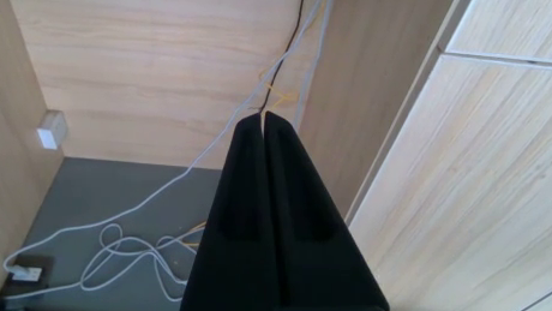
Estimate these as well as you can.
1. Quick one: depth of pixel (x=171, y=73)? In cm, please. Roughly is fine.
The depth is 101 cm.
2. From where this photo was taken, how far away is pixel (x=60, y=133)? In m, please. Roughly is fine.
Looks like 1.10 m.
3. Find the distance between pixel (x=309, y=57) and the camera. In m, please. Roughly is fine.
Close to 0.96 m.
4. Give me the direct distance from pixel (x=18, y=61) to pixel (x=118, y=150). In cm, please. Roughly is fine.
Around 39 cm.
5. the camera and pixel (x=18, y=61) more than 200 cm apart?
No.
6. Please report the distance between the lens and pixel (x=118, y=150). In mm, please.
The camera is 1217 mm from pixel (x=118, y=150).
